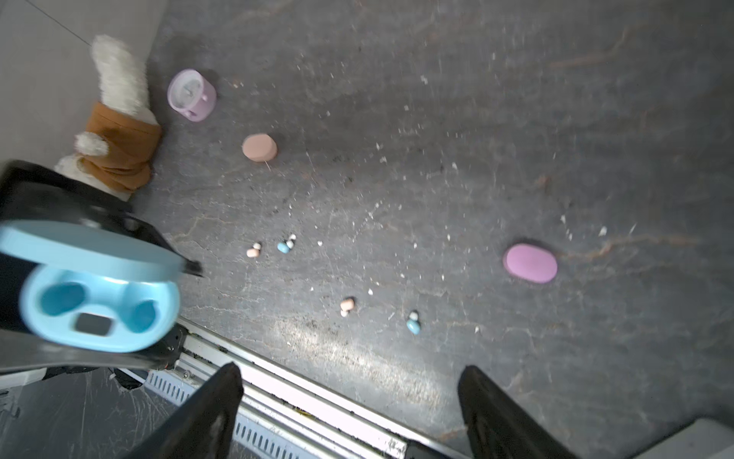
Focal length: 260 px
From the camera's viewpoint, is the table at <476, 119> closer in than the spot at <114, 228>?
No.
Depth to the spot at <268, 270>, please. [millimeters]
Approx. 450 millimeters.
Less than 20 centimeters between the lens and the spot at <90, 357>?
Yes.
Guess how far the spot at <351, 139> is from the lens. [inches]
Approx. 17.6 inches.
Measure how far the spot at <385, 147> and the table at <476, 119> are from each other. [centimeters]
Approx. 14.7 centimeters.
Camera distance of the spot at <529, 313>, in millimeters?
Approx. 352 millimeters.
